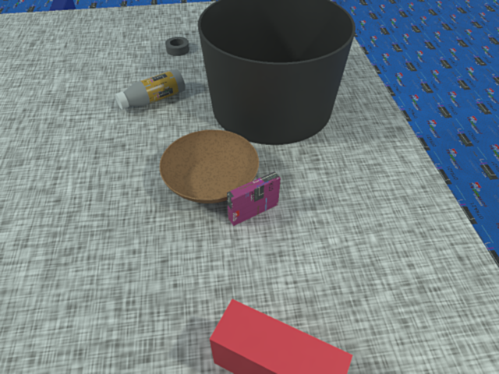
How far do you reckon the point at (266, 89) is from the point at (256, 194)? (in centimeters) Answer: Approx. 16.3 centimetres.
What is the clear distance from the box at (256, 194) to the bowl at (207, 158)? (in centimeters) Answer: Approx. 0.4 centimetres.
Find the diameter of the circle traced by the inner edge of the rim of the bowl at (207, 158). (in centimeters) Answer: Approx. 14.6 centimetres.
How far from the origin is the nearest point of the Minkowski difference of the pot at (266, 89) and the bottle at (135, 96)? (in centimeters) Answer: Approx. 5.4 centimetres.
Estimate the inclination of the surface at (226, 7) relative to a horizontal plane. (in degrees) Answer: Approx. 86°.
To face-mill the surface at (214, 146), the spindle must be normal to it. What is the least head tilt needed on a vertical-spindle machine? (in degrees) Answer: Approx. 47°.
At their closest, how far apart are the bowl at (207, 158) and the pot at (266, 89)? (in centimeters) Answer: Approx. 3.3 centimetres.
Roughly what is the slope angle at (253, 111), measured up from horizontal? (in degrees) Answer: Approx. 86°.
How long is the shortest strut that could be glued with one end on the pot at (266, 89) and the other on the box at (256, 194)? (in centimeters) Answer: Approx. 11.6 centimetres.
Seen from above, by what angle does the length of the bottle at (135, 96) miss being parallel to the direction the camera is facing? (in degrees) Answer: Approx. 56°.
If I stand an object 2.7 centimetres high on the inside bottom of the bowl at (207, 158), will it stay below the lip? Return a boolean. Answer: True
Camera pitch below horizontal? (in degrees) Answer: Approx. 48°.
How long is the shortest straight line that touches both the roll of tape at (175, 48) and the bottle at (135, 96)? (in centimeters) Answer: Approx. 10.9 centimetres.
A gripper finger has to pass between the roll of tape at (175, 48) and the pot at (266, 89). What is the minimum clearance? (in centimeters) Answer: Approx. 14.6 centimetres.
